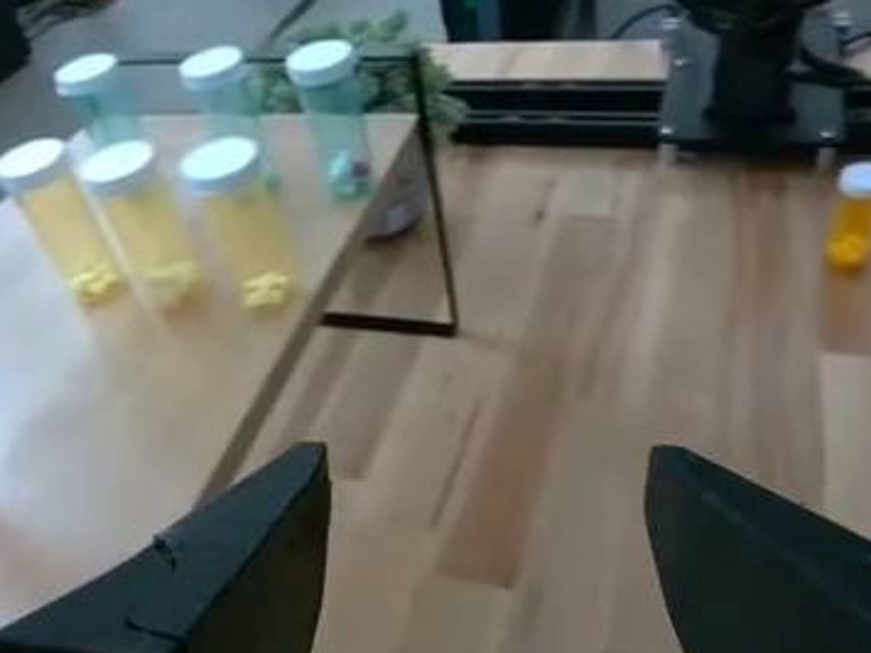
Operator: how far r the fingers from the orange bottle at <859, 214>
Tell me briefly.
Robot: The separation between the fingertips and the orange bottle at <859, 214> measures 42.7 centimetres.
